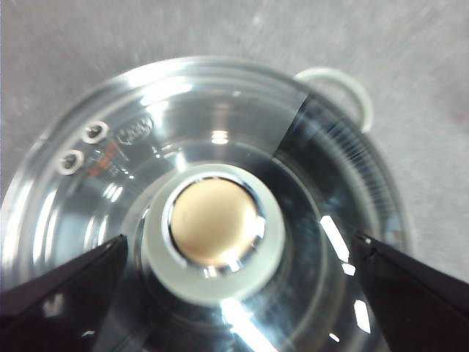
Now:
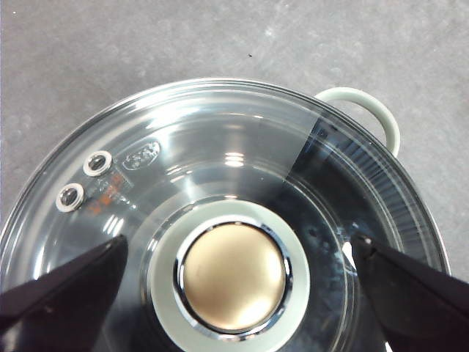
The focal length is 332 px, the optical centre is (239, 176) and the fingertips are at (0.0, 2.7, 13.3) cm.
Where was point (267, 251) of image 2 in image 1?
[245, 203]
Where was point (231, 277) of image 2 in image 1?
[212, 222]
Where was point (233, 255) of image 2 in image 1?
[214, 204]
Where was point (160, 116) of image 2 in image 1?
[152, 92]
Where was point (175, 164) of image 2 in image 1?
[167, 140]
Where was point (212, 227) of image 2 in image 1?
[196, 181]
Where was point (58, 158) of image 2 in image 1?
[59, 129]
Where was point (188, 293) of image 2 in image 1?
[176, 235]
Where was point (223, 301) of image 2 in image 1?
[206, 240]
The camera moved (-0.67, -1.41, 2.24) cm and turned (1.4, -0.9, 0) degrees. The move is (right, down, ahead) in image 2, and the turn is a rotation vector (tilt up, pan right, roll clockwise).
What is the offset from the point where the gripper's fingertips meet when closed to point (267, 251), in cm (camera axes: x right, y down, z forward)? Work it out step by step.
Match in image 1: (245, 203)
Lens distortion: small
With the camera's turn undone = (245, 203) rotated by (-1.4, 0.9, 0) degrees = (250, 211)
Shift in y = 211 - 251 = -40 px
Pixels from centre = 211 - 176 = 35 px
Depth = (focal length × move down - pixels from centre × move ahead) / shift = (332 × (-1.41) - 35 × 2.24) / (-40) = (-468.12 - 78.4) / (-40) = -546.52 / (-40) = 13.7 cm
Right of the camera = (x - centre x) × depth / focal length = (267 - 239) × 13.7 / 332 = 1.2 cm
Down from the camera = (y - centre y) × depth / focal length = (251 - 176) × 13.7 / 332 = 3.1 cm
Offset = (right, down, depth) - fingertips = (1.2, 3.1, 13.7) - (0.0, 2.7, 13.3) = (1.2, 0.4, 0.4) cm
Between the fingers? yes
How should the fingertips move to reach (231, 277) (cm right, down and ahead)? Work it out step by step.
Match in image 1: (212, 222)
Lens distortion: small
With the camera's turn undone = (212, 222) rotated by (-1.4, 0.9, 0) degrees = (217, 230)
Shift in y = 230 - 277 = -47 px
Pixels from centre = 230 - 176 = 54 px
Depth = (focal length × move down - pixels from centre × move ahead) / shift = (332 × (-1.41) - 54 × 2.24) / (-47) = (-468.12 - 120.96) / (-47) = -589.08 / (-47) = 12.5 cm
Right of the camera = (x - centre x) × depth / focal length = (231 - 239) × 12.5 / 332 = -0.3 cm
Down from the camera = (y - centre y) × depth / focal length = (277 - 176) × 12.5 / 332 = 3.8 cm
Offset = (right, down, depth) - fingertips = (-0.3, 3.8, 12.5) - (0.0, 2.7, 13.3) = (-0.3, 1.1, -0.8) cm
Between the fingers? yes
